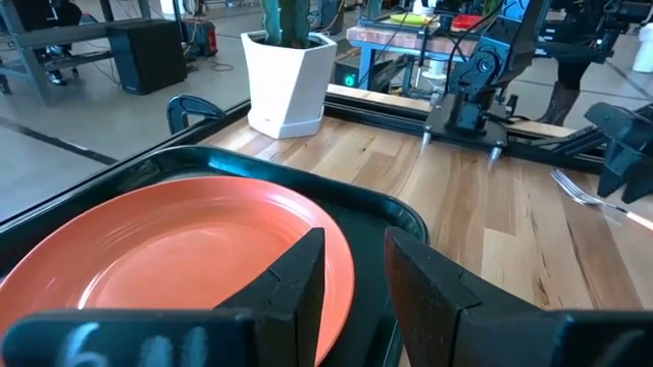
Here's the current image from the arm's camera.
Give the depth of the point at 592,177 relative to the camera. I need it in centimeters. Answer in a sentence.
The distance from the camera to the point at 592,177 is 46.7 cm.
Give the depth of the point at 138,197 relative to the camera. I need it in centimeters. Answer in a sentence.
The distance from the camera to the point at 138,197 is 32.0 cm.
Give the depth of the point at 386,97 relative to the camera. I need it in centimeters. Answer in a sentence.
The distance from the camera to the point at 386,97 is 71.2 cm.
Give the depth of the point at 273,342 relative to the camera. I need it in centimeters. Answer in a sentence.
The distance from the camera to the point at 273,342 is 4.3 cm.
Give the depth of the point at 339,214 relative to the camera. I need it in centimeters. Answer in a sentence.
The distance from the camera to the point at 339,214 is 36.6 cm.
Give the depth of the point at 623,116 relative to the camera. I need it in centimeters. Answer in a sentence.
The distance from the camera to the point at 623,116 is 32.0 cm.
